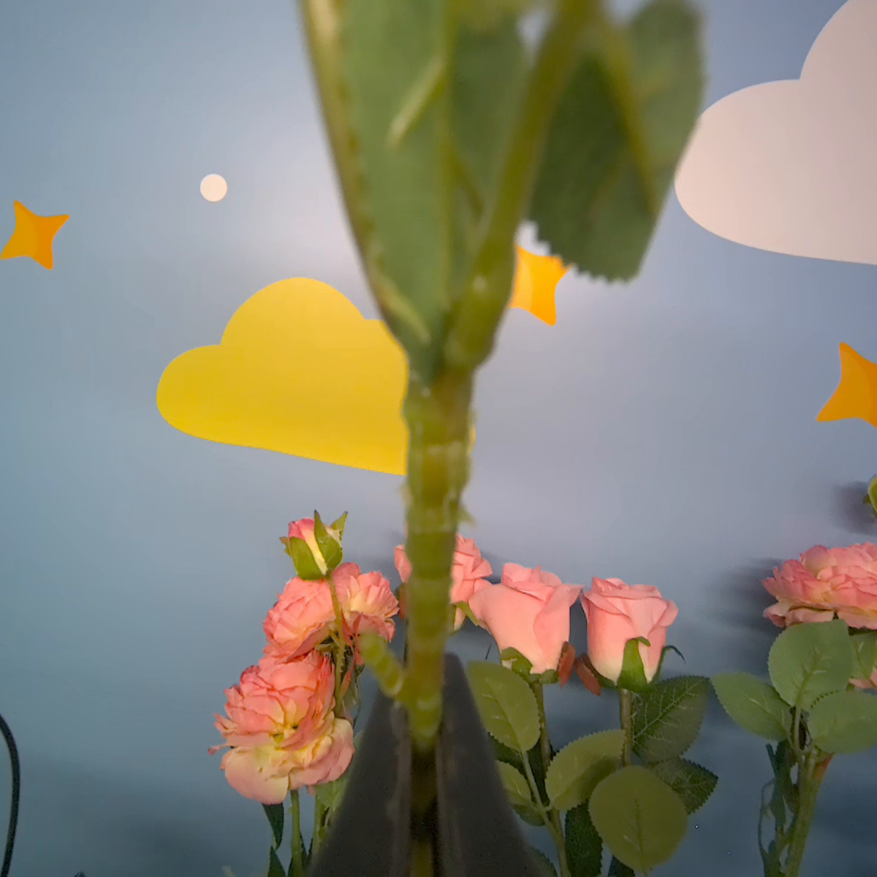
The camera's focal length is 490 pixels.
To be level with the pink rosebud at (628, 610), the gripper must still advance fifteen centimetres.
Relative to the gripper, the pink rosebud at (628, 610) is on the right.
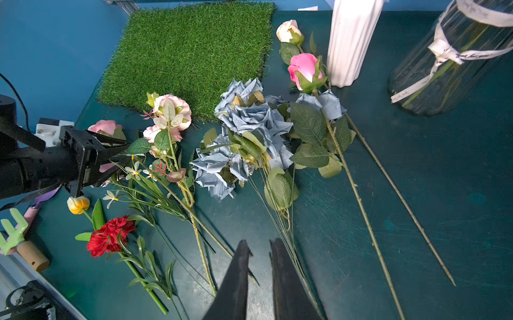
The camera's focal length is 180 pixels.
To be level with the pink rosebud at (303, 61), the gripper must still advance twenty-four centimetres.
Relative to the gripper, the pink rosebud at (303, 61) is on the right.
